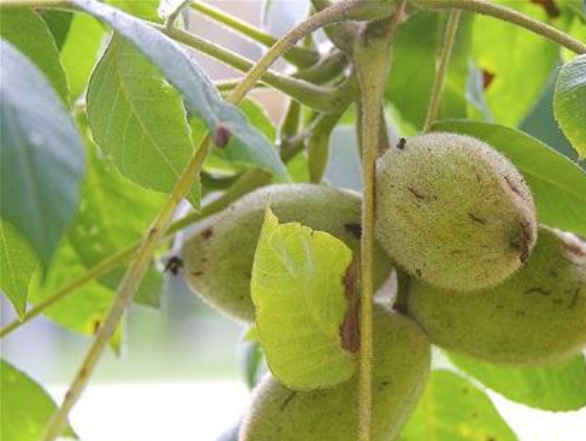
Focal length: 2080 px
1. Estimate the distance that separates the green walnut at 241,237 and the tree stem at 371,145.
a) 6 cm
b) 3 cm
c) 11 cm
a
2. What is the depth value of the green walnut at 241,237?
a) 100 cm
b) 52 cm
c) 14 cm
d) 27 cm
b
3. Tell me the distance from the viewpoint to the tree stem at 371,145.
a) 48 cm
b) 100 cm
a
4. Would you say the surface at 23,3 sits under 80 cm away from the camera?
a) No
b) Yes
b
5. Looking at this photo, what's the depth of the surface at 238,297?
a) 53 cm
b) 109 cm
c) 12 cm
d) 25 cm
a
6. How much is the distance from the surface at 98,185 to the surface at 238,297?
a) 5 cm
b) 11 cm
b
